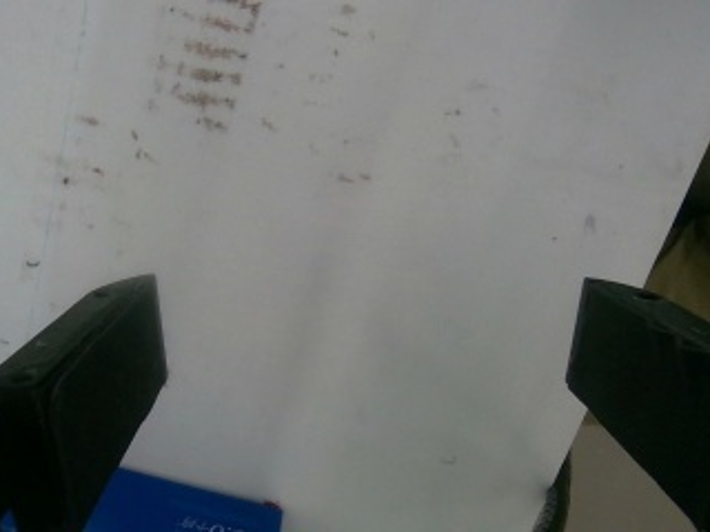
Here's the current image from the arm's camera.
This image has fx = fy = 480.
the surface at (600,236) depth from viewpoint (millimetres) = 250
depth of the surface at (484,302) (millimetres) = 252
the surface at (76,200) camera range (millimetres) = 229
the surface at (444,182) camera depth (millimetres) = 239
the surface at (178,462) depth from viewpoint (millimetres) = 260
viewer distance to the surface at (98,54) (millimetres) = 216
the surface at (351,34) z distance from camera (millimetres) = 222
